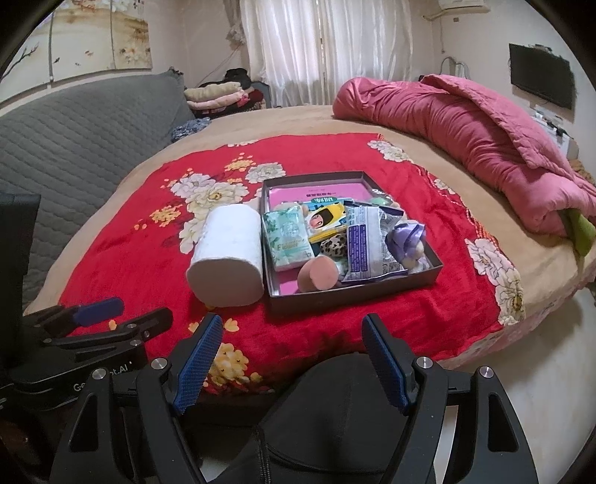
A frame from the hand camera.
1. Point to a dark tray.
column 358, row 294
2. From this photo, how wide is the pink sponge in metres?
About 0.045m across.
